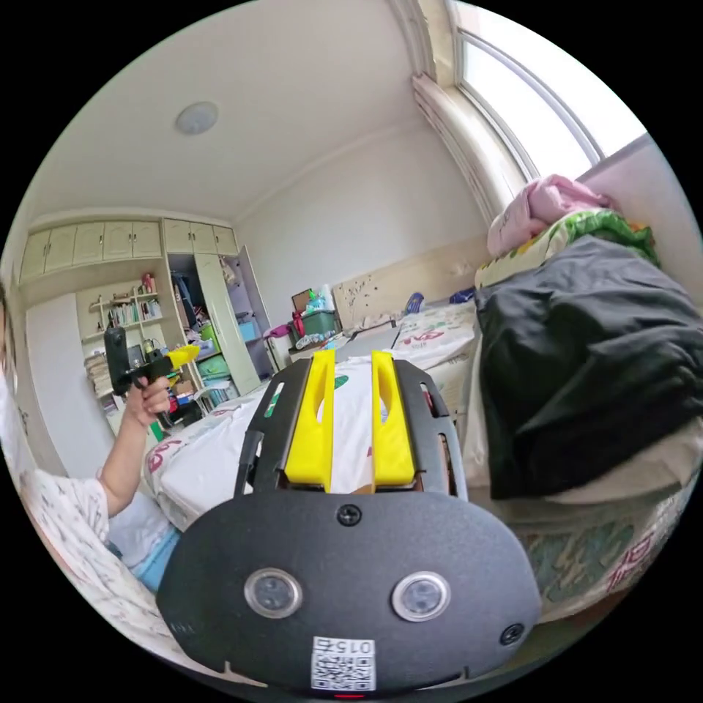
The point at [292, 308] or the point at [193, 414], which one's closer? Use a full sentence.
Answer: Comparing the point at [193, 414] and the point at [292, 308], the smaller distance from the camera belongs to the point at [193, 414].
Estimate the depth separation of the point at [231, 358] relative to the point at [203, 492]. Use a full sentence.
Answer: Behind the point at [203, 492], at a greater camera distance, sits the point at [231, 358], by 261 centimeters.
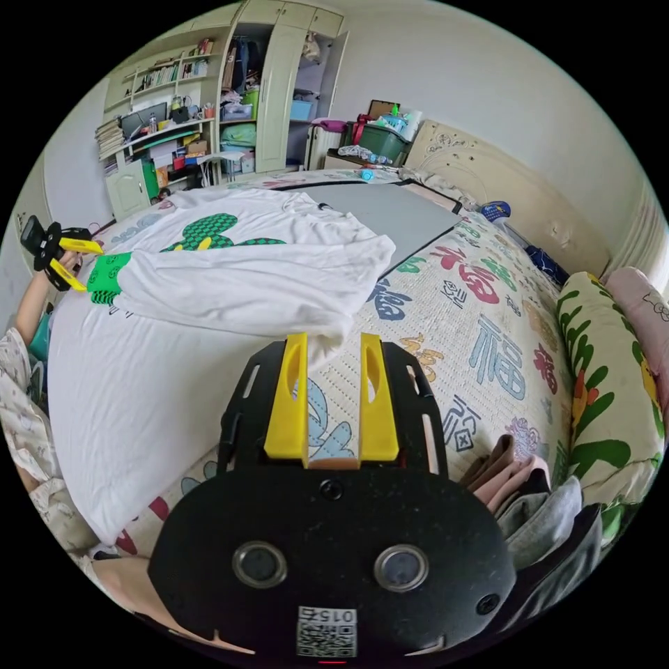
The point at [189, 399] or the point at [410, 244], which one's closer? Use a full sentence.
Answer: Comparing the point at [410, 244] and the point at [189, 399], the smaller distance from the camera belongs to the point at [189, 399].
